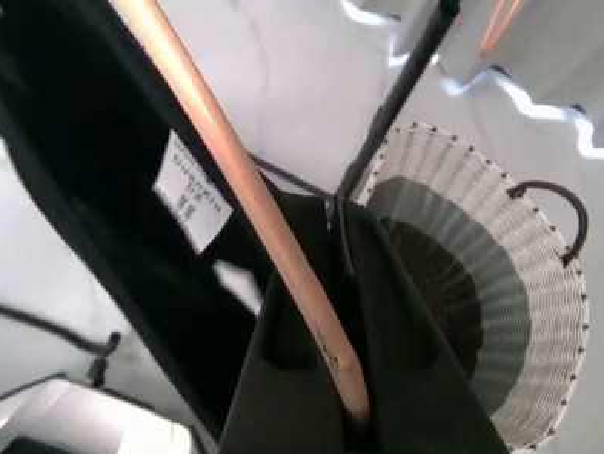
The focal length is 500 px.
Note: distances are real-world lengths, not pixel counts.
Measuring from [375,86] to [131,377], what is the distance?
97.2cm

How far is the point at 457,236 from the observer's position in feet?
3.356

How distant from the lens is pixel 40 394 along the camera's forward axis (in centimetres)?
80.7

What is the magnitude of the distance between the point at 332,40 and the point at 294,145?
0.353 meters

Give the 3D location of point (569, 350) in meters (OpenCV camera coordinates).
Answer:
(0.413, 0.190, 0.777)

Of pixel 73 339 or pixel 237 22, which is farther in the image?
pixel 237 22

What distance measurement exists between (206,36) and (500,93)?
850 mm

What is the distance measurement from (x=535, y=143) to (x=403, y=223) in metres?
0.586

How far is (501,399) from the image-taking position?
0.876m

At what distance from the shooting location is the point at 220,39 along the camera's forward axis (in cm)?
136.4

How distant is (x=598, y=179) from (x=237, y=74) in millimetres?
1046

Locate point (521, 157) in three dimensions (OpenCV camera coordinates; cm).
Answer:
(60.9, -19.2, 139.9)

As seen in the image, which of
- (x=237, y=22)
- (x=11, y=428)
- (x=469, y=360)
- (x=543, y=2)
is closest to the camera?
(x=11, y=428)

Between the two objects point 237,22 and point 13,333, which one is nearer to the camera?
point 13,333

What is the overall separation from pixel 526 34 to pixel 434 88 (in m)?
0.262

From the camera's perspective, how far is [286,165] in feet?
4.195

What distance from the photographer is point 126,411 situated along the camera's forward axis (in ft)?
2.707

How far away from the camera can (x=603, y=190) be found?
1.407 metres

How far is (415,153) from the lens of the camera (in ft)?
3.001

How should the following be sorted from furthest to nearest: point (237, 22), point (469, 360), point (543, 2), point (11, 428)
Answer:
1. point (237, 22)
2. point (543, 2)
3. point (469, 360)
4. point (11, 428)

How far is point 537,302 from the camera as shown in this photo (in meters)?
0.883

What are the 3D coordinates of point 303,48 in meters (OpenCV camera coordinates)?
(0.004, -0.497, 1.393)
